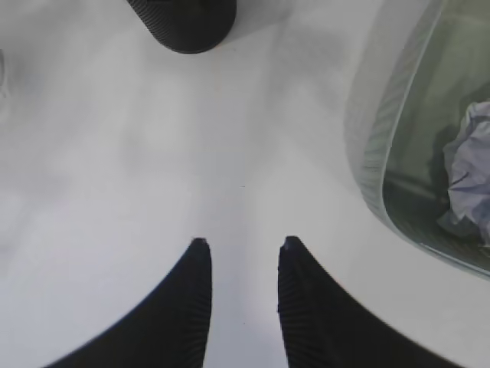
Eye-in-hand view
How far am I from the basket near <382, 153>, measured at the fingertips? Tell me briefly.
Around 14.0 centimeters to the basket near <382, 153>.

